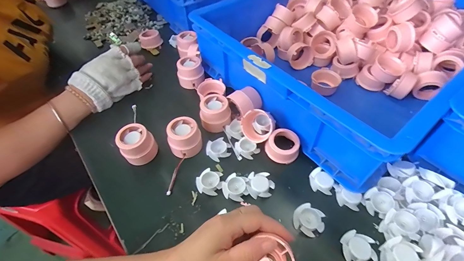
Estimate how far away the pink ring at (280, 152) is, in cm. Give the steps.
Endpoints: (282, 128), (282, 163)
True size ≈ 5.8 cm
Size in pixels = 163 - 128 = 35 px
Focal length ≈ 250 px
Distance from the camera = focal length · true size / size in pixels = 250 · 5.8 / 35 = 41.4 cm
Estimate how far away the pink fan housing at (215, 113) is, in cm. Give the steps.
Endpoints: (215, 93), (215, 133)
True size ≈ 7.1 cm
Size in pixels = 133 - 93 = 40 px
Distance from the camera = focal length · true size / size in pixels = 250 · 7.1 / 40 = 44.4 cm
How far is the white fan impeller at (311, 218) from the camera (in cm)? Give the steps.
Endpoints: (309, 202), (309, 237)
True size ≈ 4.6 cm
Size in pixels = 237 - 202 = 35 px
Distance from the camera = focal length · true size / size in pixels = 250 · 4.6 / 35 = 32.9 cm
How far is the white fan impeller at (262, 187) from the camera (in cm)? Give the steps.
Endpoints: (246, 185), (275, 185)
True size ≈ 4.2 cm
Size in pixels = 275 - 246 = 29 px
Distance from the camera = focal length · true size / size in pixels = 250 · 4.2 / 29 = 36.2 cm
